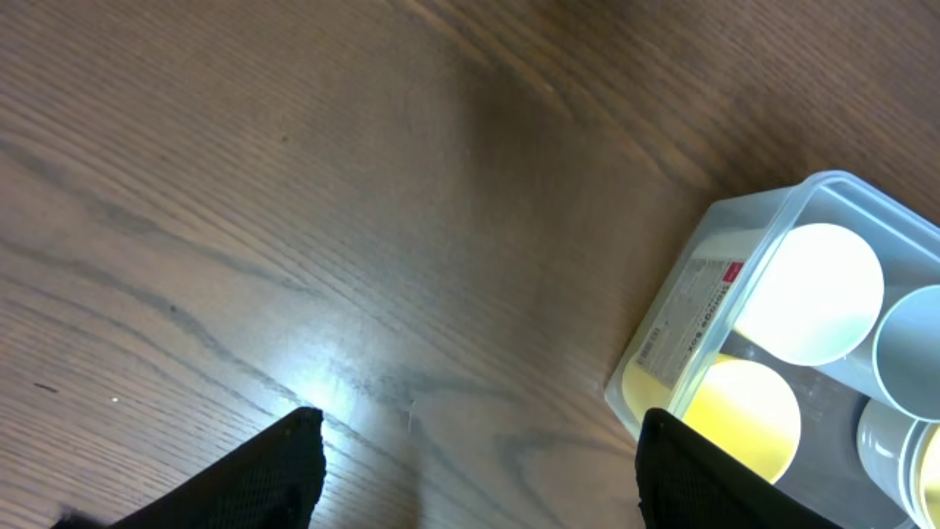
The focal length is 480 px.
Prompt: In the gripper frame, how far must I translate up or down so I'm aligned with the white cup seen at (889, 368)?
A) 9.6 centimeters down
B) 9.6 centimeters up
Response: A) 9.6 centimeters down

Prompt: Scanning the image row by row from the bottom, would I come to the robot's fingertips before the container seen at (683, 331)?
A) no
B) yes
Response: B) yes

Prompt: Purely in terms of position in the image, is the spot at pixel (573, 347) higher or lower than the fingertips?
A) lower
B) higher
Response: B) higher

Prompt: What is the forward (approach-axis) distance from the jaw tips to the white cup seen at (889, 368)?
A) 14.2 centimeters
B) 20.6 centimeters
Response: A) 14.2 centimeters

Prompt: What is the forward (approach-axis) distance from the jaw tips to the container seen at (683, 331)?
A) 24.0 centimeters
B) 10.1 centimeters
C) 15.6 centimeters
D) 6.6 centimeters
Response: C) 15.6 centimeters

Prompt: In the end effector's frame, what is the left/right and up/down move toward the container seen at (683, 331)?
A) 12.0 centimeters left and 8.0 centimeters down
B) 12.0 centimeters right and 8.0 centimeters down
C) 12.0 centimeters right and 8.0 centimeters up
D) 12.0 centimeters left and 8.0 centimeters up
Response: B) 12.0 centimeters right and 8.0 centimeters down

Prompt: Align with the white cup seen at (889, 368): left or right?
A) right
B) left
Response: A) right

